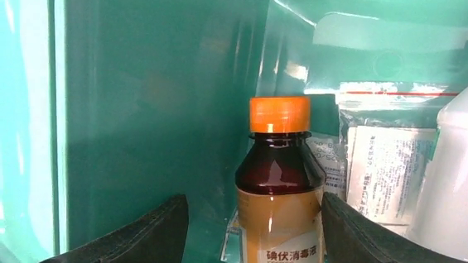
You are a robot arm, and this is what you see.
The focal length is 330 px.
| the brown bottle side relative to gripper (left/right) | right |
| TCP lateral offset to the cap located at (278, 114) | right 0.01 metres |
